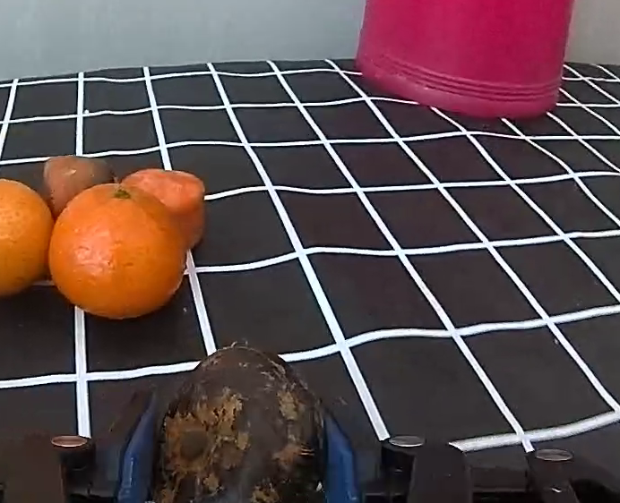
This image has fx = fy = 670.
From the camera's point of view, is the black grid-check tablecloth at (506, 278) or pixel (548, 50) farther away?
Pixel (548, 50).
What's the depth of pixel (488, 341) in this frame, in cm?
21.2 cm.
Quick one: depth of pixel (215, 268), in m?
0.229 m.
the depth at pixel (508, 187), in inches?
11.9 in.
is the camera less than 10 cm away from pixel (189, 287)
No.
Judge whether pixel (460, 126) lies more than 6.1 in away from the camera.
Yes.
